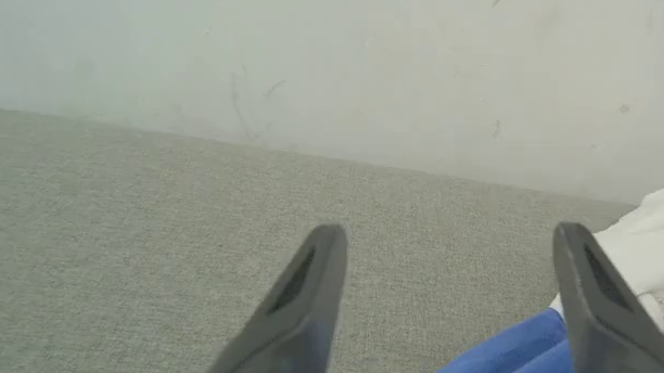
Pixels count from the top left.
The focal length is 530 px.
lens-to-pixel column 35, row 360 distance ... 23.8 cm.
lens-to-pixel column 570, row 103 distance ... 50.5 cm.
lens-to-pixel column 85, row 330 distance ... 25.2 cm.
